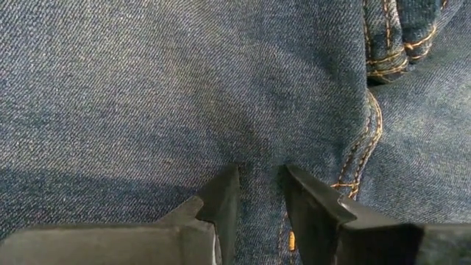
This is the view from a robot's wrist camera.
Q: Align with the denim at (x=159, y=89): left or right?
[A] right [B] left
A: B
